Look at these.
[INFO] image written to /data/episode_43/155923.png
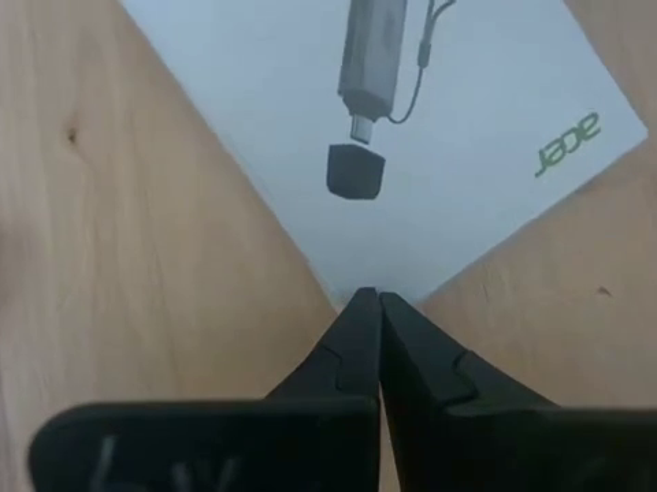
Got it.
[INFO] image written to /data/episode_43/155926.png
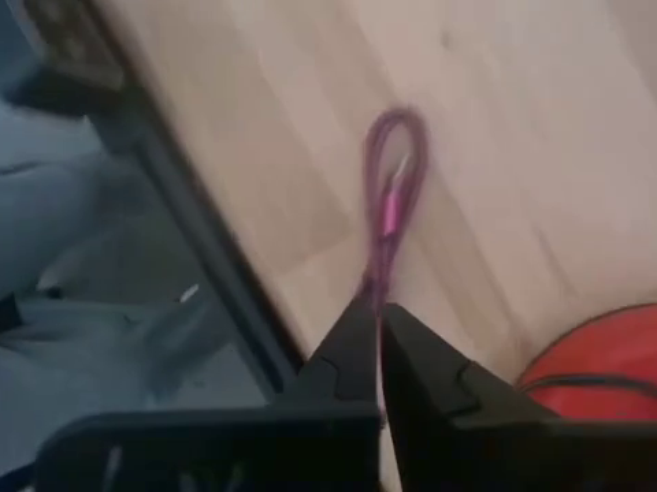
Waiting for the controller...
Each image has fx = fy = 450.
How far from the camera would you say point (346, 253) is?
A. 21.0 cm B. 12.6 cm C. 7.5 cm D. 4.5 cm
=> A
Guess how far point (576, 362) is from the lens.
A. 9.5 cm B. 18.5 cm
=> B
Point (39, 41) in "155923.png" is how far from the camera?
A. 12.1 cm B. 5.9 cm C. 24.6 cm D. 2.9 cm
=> A
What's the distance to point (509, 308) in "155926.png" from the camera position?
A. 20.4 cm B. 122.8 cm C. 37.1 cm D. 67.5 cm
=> A
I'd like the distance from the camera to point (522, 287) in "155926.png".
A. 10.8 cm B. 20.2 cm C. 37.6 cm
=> B
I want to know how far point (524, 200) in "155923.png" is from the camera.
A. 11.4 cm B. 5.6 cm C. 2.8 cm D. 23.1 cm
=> A
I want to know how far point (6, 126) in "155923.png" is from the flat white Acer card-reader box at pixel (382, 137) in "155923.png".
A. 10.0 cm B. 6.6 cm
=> A
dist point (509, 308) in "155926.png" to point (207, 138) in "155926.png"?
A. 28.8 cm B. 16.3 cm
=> B
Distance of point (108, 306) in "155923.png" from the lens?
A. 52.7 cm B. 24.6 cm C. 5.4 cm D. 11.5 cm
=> D
